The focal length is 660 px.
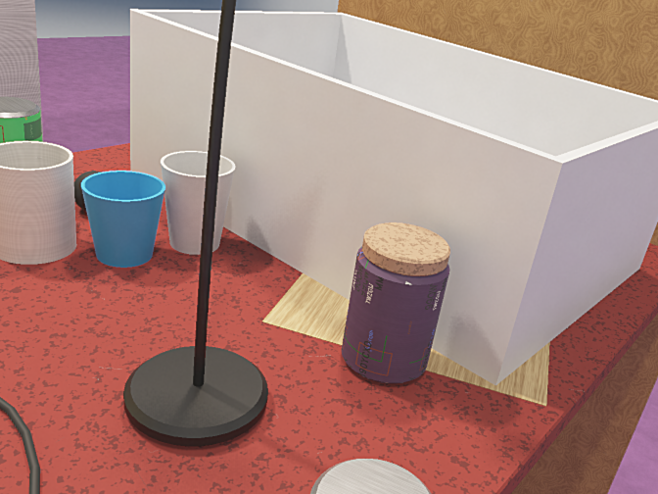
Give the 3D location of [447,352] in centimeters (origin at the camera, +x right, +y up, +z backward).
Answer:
(11.6, -10.2, -63.6)

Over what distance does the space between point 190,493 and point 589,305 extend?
508 millimetres

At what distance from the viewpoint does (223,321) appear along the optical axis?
648 mm

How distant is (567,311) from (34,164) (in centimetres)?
59.3

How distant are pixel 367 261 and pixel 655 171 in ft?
1.313

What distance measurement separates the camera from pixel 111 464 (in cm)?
47.3

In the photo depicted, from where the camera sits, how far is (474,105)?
38.72 inches

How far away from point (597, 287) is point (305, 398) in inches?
15.37

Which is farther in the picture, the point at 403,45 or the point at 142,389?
the point at 403,45

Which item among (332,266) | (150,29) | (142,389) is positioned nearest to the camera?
(142,389)

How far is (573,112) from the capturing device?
2.895 feet

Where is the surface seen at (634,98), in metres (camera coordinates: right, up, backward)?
(0.390, 0.190, -0.824)

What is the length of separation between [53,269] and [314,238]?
27.0 cm

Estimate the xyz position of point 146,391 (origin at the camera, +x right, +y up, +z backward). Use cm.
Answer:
(-14.0, -11.1, -51.8)

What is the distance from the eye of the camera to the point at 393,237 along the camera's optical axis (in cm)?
56.7

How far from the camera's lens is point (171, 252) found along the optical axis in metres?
0.758

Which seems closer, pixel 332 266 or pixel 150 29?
pixel 332 266

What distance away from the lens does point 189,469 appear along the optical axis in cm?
47.7

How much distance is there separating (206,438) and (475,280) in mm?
269

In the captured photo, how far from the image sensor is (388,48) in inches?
41.94

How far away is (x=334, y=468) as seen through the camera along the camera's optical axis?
0.446 m

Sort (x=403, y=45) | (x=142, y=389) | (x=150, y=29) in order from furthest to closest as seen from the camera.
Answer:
(x=403, y=45), (x=150, y=29), (x=142, y=389)
